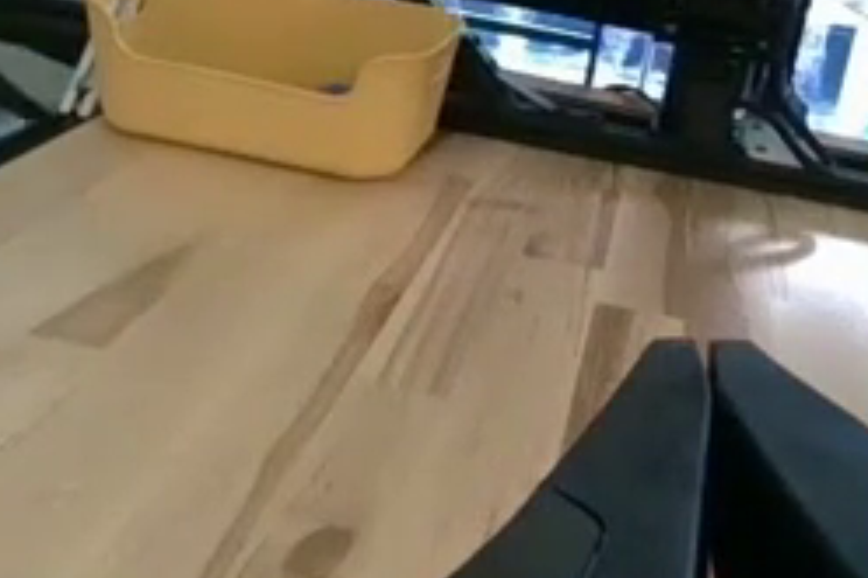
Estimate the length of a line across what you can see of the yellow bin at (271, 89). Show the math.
Physical size ~ 19.3 cm
Opposite edges: (91, 32), (438, 102)
Size in the image = sqrt((438 - 91)**2 + (102 - 32)**2) = 354 px
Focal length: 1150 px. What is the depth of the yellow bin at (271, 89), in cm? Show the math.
Distance = focal length * physical size / size in the image = 1150 * 19.3 / 354 = 62.7 cm
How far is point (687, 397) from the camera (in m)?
0.09
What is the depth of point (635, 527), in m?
0.07
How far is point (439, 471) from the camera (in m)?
0.41
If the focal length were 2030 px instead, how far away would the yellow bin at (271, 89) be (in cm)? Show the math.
Distance = focal length * physical size / size in the image = 2030 * 19.3 / 354 = 110.7 cm
